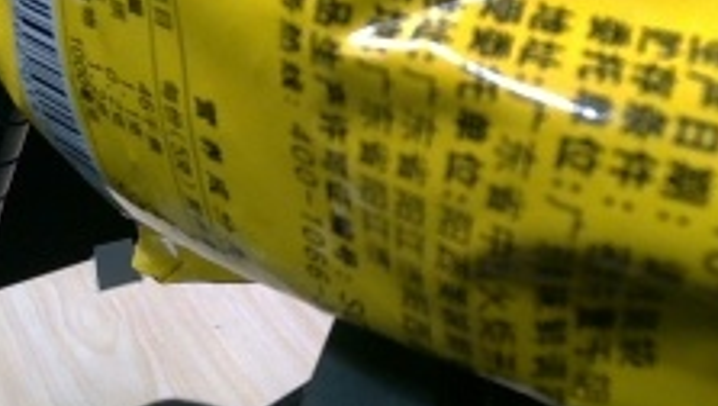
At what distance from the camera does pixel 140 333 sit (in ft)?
1.11

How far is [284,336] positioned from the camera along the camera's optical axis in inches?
12.78

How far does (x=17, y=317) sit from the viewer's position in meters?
0.36

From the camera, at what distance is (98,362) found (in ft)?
1.05

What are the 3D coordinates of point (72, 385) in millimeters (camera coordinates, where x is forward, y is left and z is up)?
(310, 121, -76)

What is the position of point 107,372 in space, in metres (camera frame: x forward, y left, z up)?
(0.315, 0.108, -0.072)

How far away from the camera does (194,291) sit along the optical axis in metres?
0.37

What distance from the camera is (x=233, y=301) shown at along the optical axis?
1.164 ft

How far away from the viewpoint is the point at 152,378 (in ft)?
1.01

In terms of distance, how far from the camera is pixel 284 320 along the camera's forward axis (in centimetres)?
33.6
